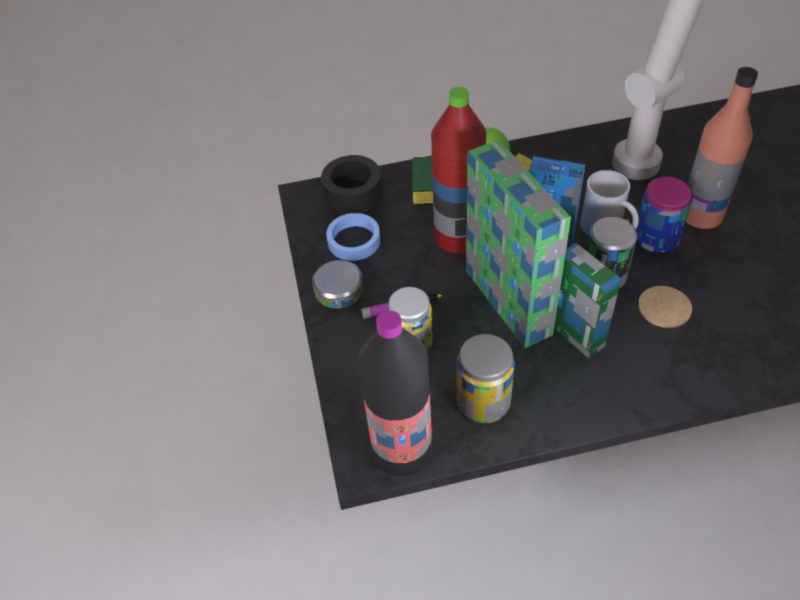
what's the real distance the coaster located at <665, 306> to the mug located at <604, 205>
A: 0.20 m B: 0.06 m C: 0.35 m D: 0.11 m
A
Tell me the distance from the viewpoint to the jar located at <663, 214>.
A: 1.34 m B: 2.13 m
A
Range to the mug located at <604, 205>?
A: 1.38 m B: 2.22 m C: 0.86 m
A
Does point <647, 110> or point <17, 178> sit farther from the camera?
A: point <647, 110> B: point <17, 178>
B
